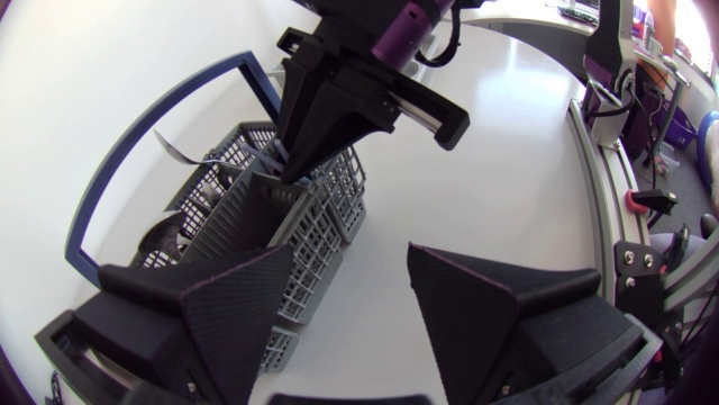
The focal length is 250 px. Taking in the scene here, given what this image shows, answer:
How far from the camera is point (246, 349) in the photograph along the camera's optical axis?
0.054 metres

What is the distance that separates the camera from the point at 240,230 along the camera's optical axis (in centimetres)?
21.7

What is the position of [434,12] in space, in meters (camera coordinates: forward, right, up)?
(0.129, 0.054, 0.108)

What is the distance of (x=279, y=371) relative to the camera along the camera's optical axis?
19.1 cm

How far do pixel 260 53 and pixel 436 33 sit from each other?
614 millimetres

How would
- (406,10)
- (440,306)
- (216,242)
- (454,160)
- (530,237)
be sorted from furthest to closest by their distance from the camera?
1. (454,160)
2. (530,237)
3. (216,242)
4. (406,10)
5. (440,306)

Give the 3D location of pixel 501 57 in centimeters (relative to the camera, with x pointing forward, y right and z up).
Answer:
(48.5, 37.1, 30.6)

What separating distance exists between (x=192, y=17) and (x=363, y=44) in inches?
29.18

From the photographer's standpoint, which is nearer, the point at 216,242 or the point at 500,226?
the point at 216,242

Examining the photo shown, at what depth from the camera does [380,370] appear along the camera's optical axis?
0.183 meters

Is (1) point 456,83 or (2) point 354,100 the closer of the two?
(2) point 354,100

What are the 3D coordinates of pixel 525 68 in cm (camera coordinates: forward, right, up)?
(44.1, 40.7, 26.7)

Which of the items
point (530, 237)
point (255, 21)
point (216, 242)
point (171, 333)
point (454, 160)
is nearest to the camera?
point (171, 333)

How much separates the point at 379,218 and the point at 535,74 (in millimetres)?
490

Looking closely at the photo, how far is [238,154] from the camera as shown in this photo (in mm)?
283

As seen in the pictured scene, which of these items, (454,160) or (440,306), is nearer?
(440,306)

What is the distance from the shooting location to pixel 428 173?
31.6 cm

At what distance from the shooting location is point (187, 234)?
211 millimetres

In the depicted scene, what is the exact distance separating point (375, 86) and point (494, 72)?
1.548ft

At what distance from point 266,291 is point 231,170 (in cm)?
19.4

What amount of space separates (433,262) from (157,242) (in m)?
0.219

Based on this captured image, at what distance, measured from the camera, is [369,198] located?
12.31 inches

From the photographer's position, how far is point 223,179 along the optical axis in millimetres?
253
